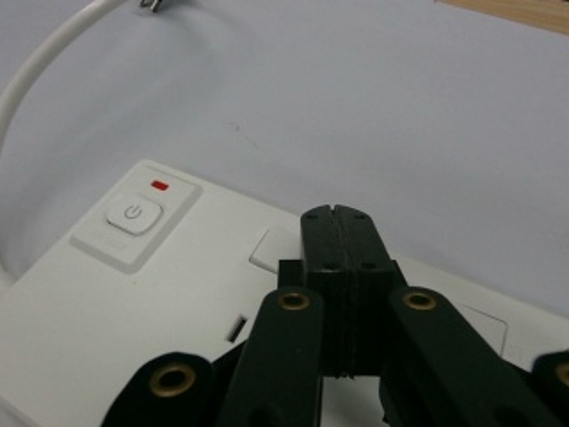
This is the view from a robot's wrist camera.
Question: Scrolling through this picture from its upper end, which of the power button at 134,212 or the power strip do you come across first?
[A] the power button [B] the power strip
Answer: A

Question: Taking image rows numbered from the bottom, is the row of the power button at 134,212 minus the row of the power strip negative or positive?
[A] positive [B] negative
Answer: A

